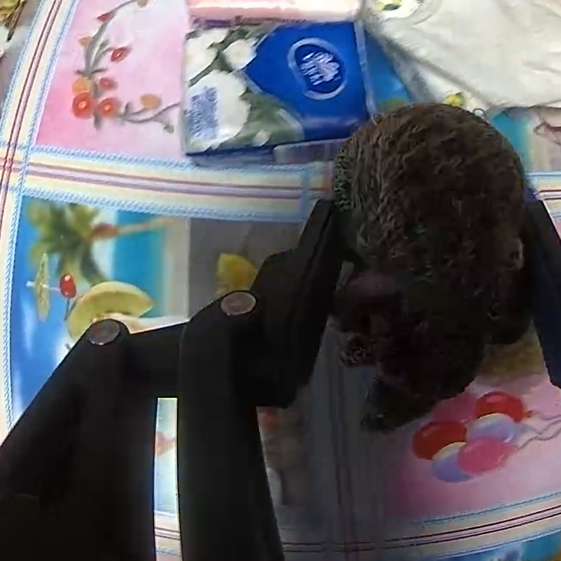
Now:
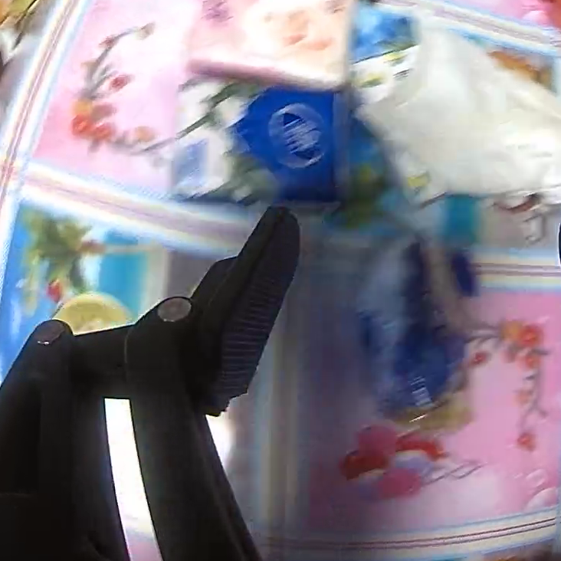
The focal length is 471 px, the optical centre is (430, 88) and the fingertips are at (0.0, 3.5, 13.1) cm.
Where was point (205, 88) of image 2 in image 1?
[211, 34]
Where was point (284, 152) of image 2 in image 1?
[303, 87]
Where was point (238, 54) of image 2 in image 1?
out of view
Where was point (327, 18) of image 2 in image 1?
out of view
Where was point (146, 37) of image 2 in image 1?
[144, 6]
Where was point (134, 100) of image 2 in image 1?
[136, 69]
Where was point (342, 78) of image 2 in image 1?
[356, 7]
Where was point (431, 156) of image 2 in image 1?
[465, 71]
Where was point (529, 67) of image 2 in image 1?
out of view
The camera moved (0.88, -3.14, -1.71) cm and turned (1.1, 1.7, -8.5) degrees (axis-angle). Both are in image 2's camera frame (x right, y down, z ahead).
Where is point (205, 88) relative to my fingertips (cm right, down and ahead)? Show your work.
Same point in image 1: (211, 34)
Lens distortion: too large to triangulate
Depth by eye ~ 18.9 cm
Right of the camera ~ -9.8 cm
Down from the camera ~ 0.0 cm
From the fingertips = (right, down, depth) - fingertips = (-9.8, 0.0, 18.9) - (0.0, 3.5, 13.1) = (-9.8, -3.5, 5.8) cm
If I closed now, would that point be between the fingertips? no
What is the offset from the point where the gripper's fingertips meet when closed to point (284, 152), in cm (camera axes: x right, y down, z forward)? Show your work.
Same point in image 1: (303, 87)
Lens distortion: small
With the camera's turn undone = (303, 87) rotated by (-1.1, -1.7, 8.5) degrees = (289, 76)
Shift in y = 76 - 152 = -76 px
Pixels from centre = 76 - 88 = -12 px
Depth = (focal length * move down - pixels from centre * move ahead) / shift = (471 * (-3.14) - (-12) * (-1.71)) / (-76) = (-1478.94 - 20.52) / (-76) = -1499.46 / (-76) = 19.7 cm
Right of the camera ~ -6.3 cm
Down from the camera ~ 2.8 cm
From the fingertips = (right, down, depth) - fingertips = (-6.3, 2.8, 19.7) - (0.0, 3.5, 13.1) = (-6.3, -0.7, 6.6) cm
If I closed now, would that point be between the fingertips? no
